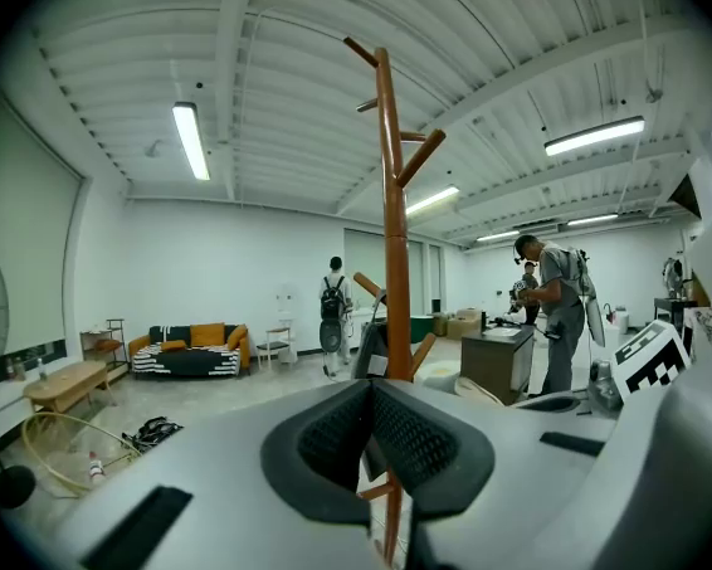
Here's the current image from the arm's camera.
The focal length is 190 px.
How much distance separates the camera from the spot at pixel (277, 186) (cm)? 348 cm.
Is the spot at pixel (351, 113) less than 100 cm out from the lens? No.
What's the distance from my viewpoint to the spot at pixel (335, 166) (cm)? 297 cm.
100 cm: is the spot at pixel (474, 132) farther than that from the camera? Yes.
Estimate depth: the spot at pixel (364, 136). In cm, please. 226 cm.
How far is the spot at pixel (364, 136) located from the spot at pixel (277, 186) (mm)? 2074 mm.
